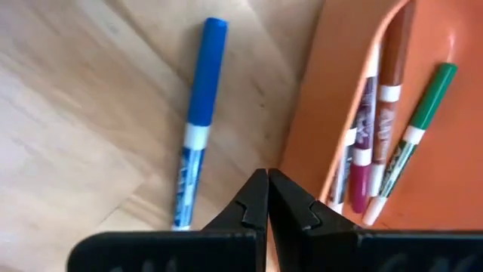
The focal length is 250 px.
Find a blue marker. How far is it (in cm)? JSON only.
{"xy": [208, 65], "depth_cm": 10.9}
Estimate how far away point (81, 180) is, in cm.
11.5
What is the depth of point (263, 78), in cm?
13.0
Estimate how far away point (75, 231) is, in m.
0.124
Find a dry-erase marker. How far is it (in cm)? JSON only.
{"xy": [395, 50], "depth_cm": 14.3}
